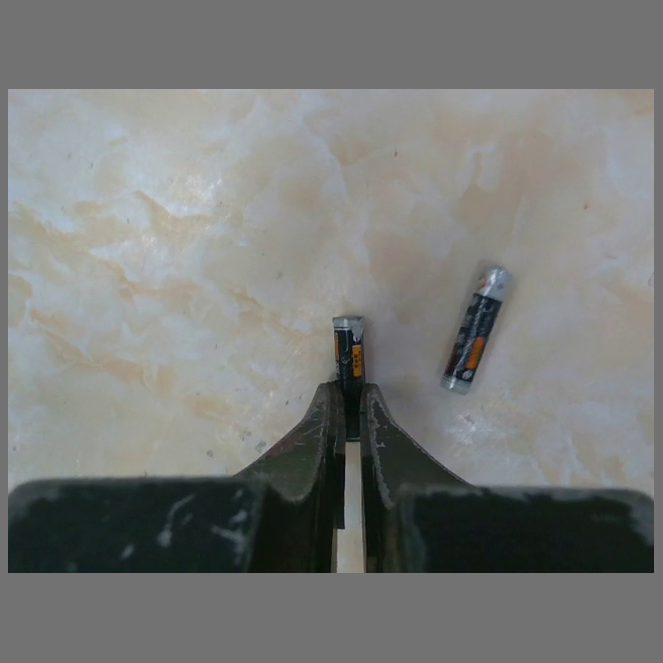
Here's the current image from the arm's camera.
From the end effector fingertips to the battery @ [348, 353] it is 14 mm.
